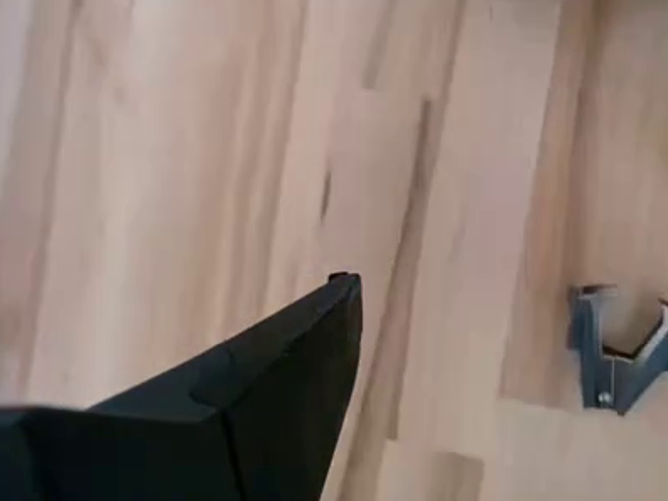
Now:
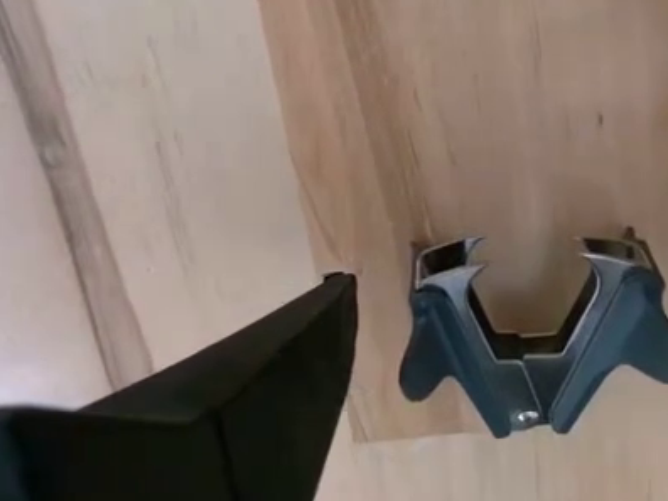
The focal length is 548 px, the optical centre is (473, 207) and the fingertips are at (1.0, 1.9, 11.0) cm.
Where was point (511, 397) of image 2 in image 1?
[601, 381]
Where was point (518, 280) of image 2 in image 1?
[616, 324]
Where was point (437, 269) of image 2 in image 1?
[587, 292]
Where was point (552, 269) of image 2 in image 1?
[634, 323]
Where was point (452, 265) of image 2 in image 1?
[595, 292]
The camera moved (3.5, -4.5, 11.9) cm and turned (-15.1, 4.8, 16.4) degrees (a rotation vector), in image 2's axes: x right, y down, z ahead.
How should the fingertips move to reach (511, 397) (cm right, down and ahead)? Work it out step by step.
Match in image 1: (601, 381)
Lens distortion: small
With the camera's turn undone = (601, 381) rotated by (15.1, -4.8, -16.4) degrees = (571, 197)
Parallax in y = 197 − 397 = -200 px
Pixels from centre = 197 − 207 = -10 px
Depth = (focal length × move down − pixels from centre × move ahead) / parallax = (548 × (-4.5) − (-10) × 11.9) / (-200) = (-2466 − (-119)) / (-200) = -2347 / (-200) = 11.7 cm
Right of the camera = (x − centre x) × depth / focal length = (511 − 473) × 11.7 / 548 = 0.8 cm
Down from the camera = (y − centre y) × depth / focal length = (397 − 207) × 11.7 / 548 = 4.1 cm
From the fingertips = (right, down, depth) − fingertips = (0.8, 4.1, 11.7) − (1.0, 1.9, 11.0) = (-0.2, 2.2, 0.7) cm
Between the fingers? no
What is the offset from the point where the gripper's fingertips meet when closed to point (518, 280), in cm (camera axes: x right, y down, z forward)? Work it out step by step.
Match in image 1: (616, 324)
Lens distortion: small
With the camera's turn undone = (616, 324) rotated by (15.1, -4.8, -16.4) degrees = (573, 142)
Parallax in y = 142 − 280 = -138 px
Pixels from centre = 142 − 207 = -65 px
Depth = (focal length × move down − pixels from centre × move ahead) / parallax = (548 × (-4.5) − (-65) × 11.9) / (-138) = (-2466 − (-773.5)) / (-138) = -1692.5 / (-138) = 12.3 cm
Right of the camera = (x − centre x) × depth / focal length = (518 − 473) × 12.3 / 548 = 1.0 cm
Down from the camera = (y − centre y) × depth / focal length = (280 − 207) × 12.3 / 548 = 1.6 cm
From the fingertips = (right, down, depth) − fingertips = (1.0, 1.6, 12.3) − (1.0, 1.9, 11.0) = (0.0, -0.3, 1.3) cm
Between the fingers? maybe
